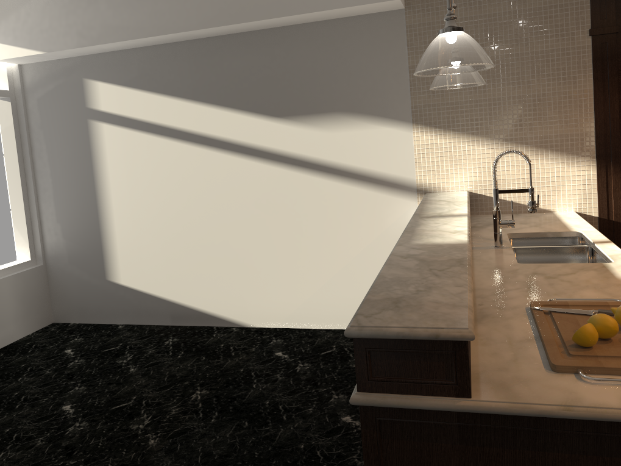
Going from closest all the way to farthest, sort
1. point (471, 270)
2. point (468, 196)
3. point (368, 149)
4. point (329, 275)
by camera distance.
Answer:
point (471, 270) < point (468, 196) < point (368, 149) < point (329, 275)

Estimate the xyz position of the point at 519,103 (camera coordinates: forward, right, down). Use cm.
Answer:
(380, 150, -92)

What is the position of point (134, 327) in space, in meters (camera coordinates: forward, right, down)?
(5.00, -1.60, 0.86)

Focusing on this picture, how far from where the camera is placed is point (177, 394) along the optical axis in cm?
362

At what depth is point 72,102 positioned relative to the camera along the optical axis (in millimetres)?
4836

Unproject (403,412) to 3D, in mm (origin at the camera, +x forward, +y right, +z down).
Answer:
(1463, 245, 467)

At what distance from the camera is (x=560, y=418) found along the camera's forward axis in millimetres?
1352

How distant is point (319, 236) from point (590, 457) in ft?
10.4

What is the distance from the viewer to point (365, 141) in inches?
164

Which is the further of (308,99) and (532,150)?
(308,99)

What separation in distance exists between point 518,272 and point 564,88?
6.30 ft

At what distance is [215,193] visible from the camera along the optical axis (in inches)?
182

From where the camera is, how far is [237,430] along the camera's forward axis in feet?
10.2

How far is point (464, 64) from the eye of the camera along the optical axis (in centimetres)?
196

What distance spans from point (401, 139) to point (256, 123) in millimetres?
1193

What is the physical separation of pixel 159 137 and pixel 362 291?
2.19 metres

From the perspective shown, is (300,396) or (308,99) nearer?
(300,396)

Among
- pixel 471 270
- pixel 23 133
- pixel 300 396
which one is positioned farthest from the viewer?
pixel 23 133

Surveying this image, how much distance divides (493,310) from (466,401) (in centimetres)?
68

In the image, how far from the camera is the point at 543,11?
11.9 ft

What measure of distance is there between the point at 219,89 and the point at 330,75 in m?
0.96

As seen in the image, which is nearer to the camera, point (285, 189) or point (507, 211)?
point (507, 211)

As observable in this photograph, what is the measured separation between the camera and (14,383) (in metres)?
4.01
